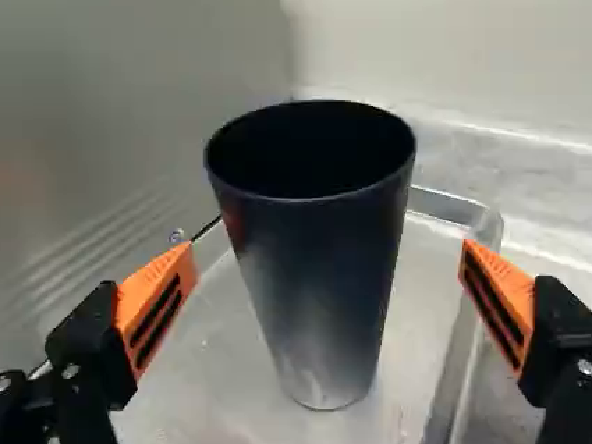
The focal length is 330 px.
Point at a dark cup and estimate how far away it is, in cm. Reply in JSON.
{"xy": [309, 176], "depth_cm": 19.0}
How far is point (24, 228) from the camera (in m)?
0.18
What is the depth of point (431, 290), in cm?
27.4
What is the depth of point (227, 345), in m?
0.24
